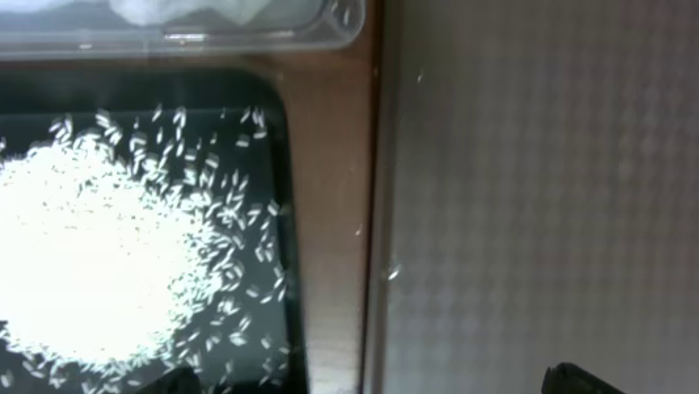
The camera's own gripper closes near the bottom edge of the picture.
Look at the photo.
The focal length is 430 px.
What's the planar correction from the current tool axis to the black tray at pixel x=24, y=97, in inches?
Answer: left by 6.7 / up by 1.7
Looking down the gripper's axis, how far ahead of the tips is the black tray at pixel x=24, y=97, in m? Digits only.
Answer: 0.146
